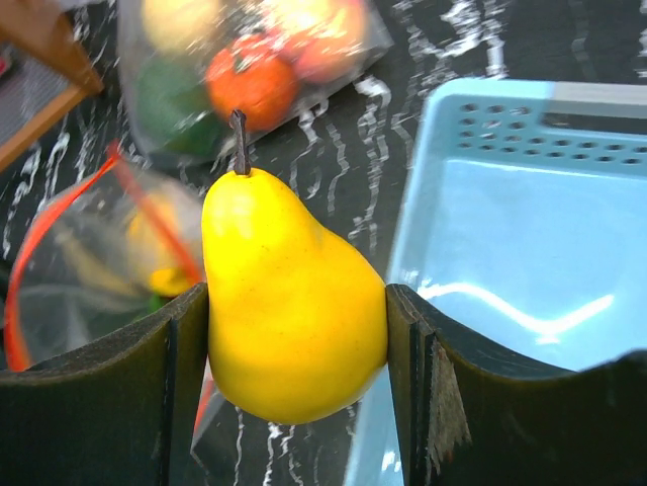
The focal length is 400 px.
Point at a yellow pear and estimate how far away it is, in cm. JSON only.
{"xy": [297, 299], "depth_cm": 11.7}
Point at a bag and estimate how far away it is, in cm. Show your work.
Pixel: (200, 60)
Edge pixels: (120, 82), (350, 82)
Apparent span = 350 - 120 = 230 px
Physical span: about 20.0 cm
Depth = focal length * physical span / apparent span = 400 * 20.0 / 230 = 34.8 cm
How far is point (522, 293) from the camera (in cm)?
27.5
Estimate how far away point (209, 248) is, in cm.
12.0
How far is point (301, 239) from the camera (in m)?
0.120
